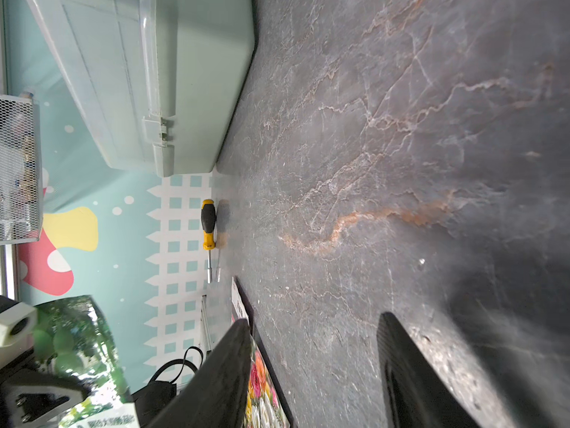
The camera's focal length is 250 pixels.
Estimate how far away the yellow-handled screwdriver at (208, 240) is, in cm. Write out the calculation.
Physical size ≈ 20.1 cm
Edges: (208, 199), (208, 283)
Apparent size = 283 - 199 = 84 px
Distance = focal length · physical size / apparent size = 250 · 20.1 / 84 = 59.8 cm
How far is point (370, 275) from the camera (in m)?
0.133
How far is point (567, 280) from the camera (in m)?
0.067
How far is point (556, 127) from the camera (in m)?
0.070
